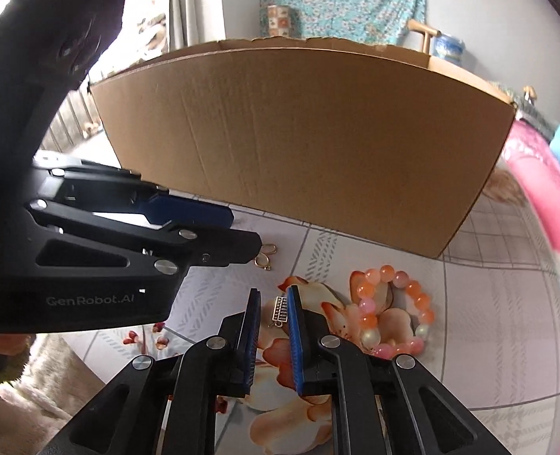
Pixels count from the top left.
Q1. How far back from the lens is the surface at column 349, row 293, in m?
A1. About 0.128 m.

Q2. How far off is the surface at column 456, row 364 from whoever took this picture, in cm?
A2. It's about 8.8 cm away.

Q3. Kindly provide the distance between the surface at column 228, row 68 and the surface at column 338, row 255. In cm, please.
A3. About 12.3 cm.

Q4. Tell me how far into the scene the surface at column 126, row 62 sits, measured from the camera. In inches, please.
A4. Around 54.1 in.

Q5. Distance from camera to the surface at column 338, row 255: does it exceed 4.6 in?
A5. yes

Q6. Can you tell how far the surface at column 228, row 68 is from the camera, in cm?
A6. Approximately 9.8 cm.

